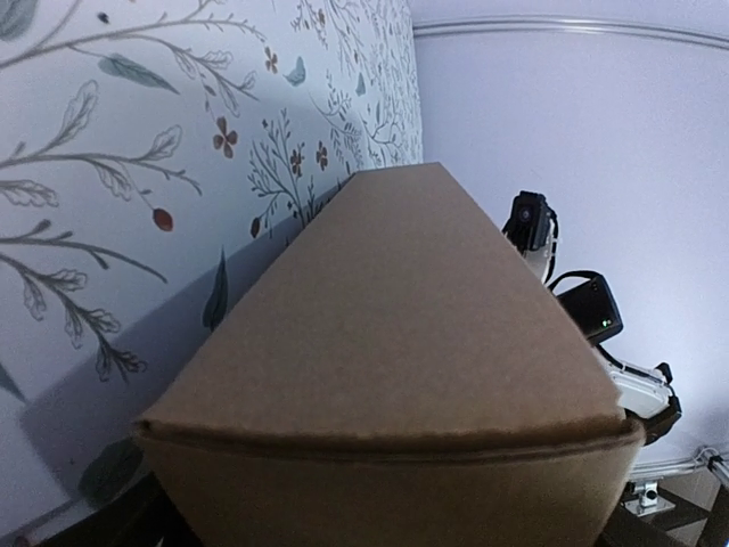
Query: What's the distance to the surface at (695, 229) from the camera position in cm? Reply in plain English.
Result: The surface at (695, 229) sits 62.9cm from the camera.
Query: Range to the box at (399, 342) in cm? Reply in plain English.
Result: From the viewpoint of this photo, the box at (399, 342) is 6.4cm away.
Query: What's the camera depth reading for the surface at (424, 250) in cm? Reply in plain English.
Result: From the viewpoint of this photo, the surface at (424, 250) is 10.5cm away.
